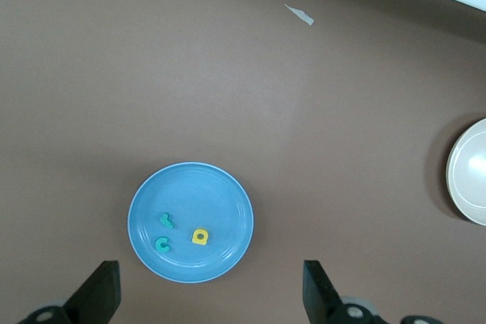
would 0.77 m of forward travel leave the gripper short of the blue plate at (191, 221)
No
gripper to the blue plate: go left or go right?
left
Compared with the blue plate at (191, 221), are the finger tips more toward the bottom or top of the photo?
Bottom
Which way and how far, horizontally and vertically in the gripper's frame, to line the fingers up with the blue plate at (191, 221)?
0.057 m to the left, 0.087 m down
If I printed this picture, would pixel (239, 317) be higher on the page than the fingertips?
No
